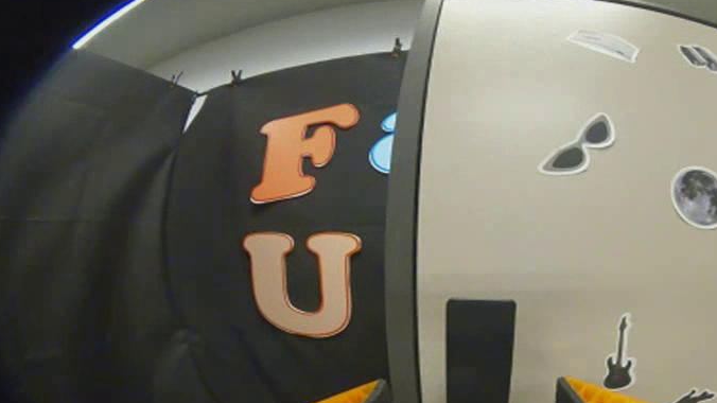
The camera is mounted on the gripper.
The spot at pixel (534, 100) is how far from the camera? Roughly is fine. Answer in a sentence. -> Its depth is about 0.18 metres.
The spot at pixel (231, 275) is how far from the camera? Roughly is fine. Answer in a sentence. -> Its depth is about 0.86 metres.
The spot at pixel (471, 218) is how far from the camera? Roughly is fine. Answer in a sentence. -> Its depth is about 0.18 metres.
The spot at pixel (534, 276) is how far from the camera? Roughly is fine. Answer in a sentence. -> Its depth is about 0.16 metres.
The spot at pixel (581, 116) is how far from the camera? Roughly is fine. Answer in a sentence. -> Its depth is about 0.17 metres.
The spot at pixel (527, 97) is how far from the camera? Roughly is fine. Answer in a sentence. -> Its depth is about 0.18 metres.
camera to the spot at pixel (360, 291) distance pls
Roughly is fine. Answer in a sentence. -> It's about 0.76 metres away.
